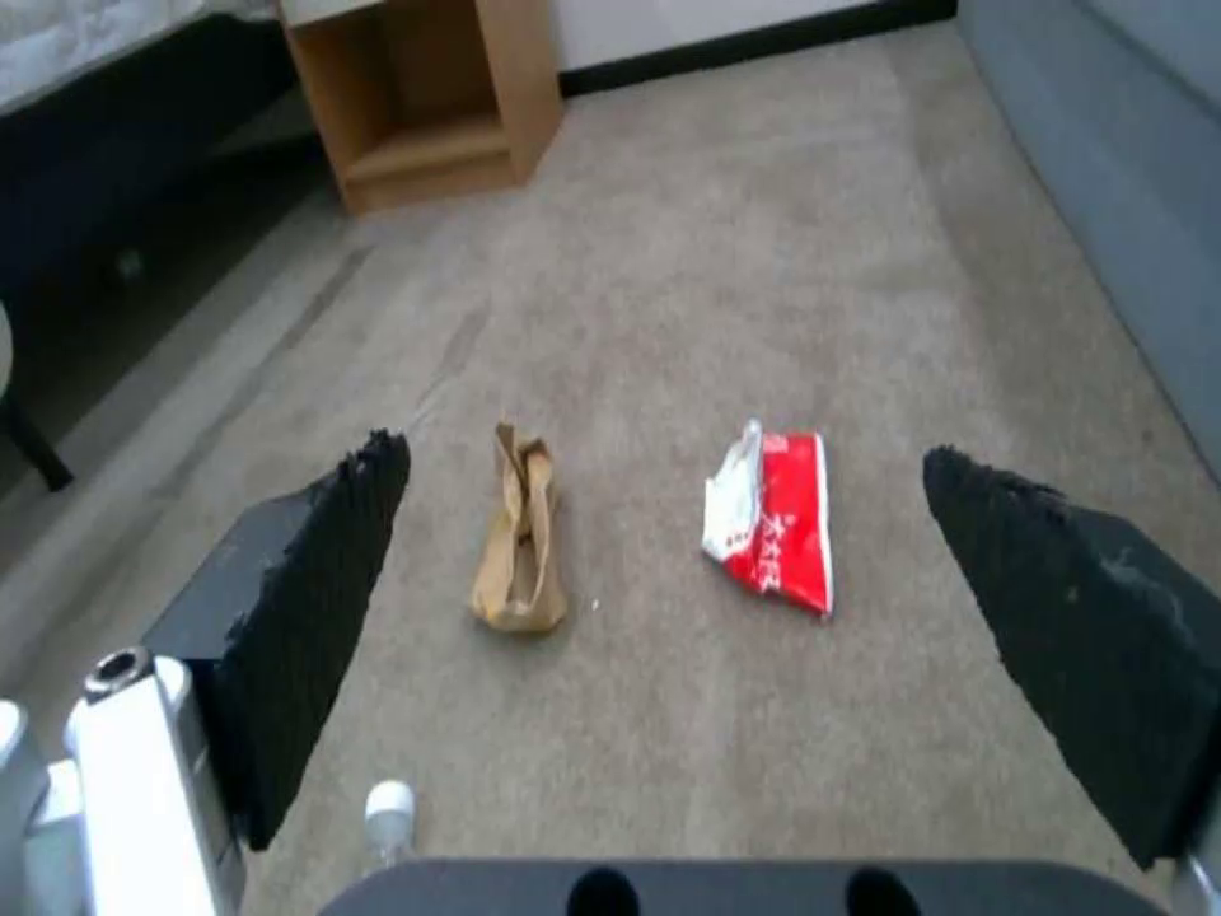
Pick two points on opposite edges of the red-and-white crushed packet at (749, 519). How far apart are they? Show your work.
True size ≈ 10.3 cm
Edges: (705, 519), (827, 519)
Apparent size = 827 − 705 = 122 px
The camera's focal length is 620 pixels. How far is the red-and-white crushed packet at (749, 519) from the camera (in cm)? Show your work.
Distance from the camera = focal length × true size / apparent size = 620 × 10.3 / 122 = 52.3 cm
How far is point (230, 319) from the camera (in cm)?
109.8
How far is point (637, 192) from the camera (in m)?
1.04
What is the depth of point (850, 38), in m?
1.29
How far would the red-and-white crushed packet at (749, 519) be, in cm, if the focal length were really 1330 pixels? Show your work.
Distance from the camera = focal length × true size / apparent size = 1330 × 10.3 / 122 = 112.3 cm
